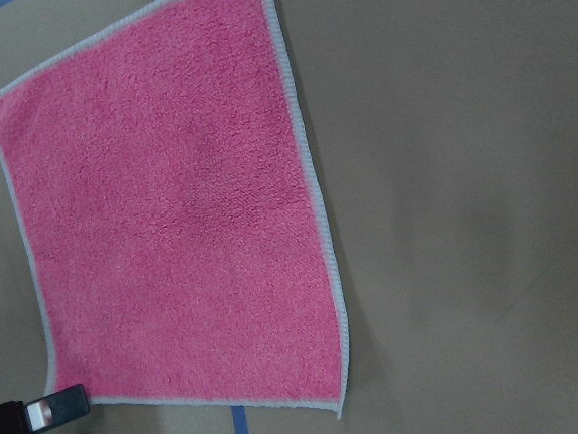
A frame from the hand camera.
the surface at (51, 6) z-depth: 30.3cm
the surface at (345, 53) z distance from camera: 22.5cm
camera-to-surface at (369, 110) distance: 22.4cm
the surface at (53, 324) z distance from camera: 34.9cm
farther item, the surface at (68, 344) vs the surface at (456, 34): the surface at (68, 344)
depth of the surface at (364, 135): 22.7cm
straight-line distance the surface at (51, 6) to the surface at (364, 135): 23.3cm
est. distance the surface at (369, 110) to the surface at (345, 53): 3.0cm
